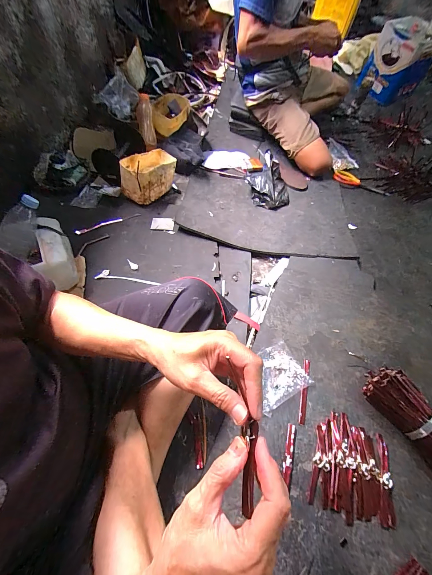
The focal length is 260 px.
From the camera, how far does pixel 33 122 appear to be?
828 millimetres

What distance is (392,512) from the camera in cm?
44.4

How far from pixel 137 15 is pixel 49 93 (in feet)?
2.144

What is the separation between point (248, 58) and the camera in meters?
0.975

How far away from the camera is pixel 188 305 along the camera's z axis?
44.7 cm

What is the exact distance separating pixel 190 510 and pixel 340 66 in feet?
6.933

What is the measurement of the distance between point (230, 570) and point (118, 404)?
0.310 m

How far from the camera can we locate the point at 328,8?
5.780 ft

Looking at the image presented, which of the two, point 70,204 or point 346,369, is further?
point 70,204

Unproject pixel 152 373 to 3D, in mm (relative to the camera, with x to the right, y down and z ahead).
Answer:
(-108, 147, 427)

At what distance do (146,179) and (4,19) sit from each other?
0.507 metres

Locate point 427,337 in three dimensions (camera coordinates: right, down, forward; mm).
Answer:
(534, 129, 654)

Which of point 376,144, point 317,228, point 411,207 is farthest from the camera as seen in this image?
point 376,144

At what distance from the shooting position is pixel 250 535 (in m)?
0.181

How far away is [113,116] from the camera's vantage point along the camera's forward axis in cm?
101.4

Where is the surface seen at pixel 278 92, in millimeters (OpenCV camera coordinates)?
(245, -763, 1039)

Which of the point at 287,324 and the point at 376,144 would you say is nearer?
the point at 287,324

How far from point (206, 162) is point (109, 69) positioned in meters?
0.511

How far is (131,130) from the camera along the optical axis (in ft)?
3.265

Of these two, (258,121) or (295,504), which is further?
(258,121)

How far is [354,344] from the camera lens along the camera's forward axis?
64.1 centimetres

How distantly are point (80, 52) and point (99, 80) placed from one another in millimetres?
89

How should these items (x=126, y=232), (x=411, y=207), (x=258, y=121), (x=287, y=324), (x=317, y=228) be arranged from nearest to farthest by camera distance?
1. (x=287, y=324)
2. (x=126, y=232)
3. (x=317, y=228)
4. (x=411, y=207)
5. (x=258, y=121)
